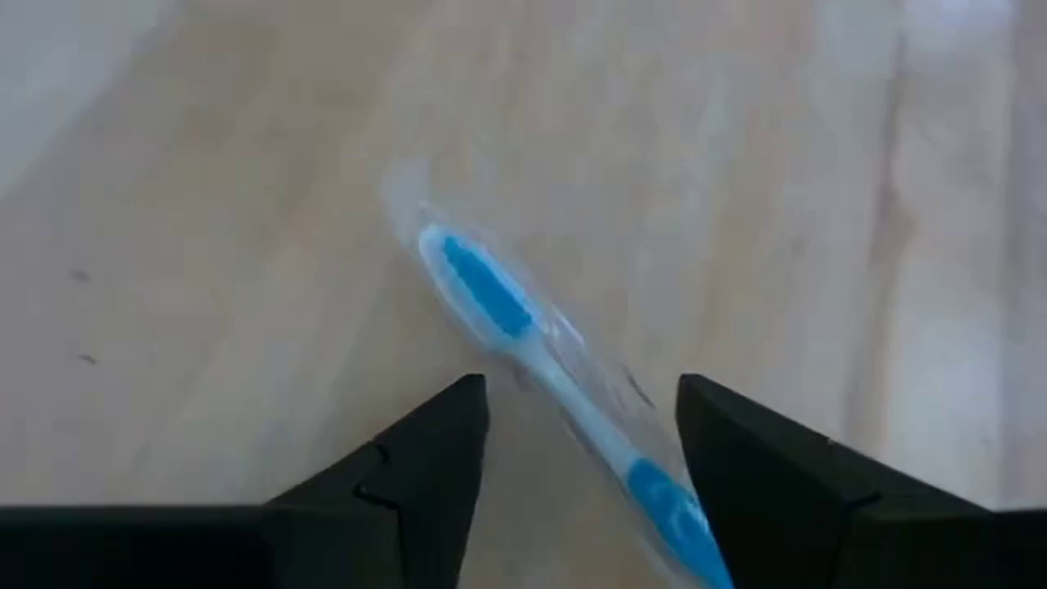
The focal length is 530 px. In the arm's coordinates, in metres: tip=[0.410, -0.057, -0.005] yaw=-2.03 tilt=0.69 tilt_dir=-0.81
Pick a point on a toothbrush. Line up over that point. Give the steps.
Toothbrush: at (493, 305)
Going straight down, the gripper lands at: (573, 393)
Offset right in the picture: about -0.017 m
Offset up in the picture: about 0.017 m
Picture right, in the arm's axes = (cos(yaw), sin(yaw)) = (cos(-2.03), sin(-2.03)) = (-0.443, -0.896)
Picture up, in the arm's axes = (-sin(yaw), cos(yaw)) = (0.896, -0.443)
Move = offset right * picture right + offset up * picture up = -0.017 * (-0.443, -0.896) + 0.017 * (0.896, -0.443) = (0.023, 0.008) m
Goal = tip + move = (0.410, -0.057) + (0.023, 0.008) = (0.433, -0.049) m
Distance to move = sqrt(0.023^2 + 0.008^2) = 0.024 m
Lined up already (within 0.02 m)? 0.024 >= 0.02, so no
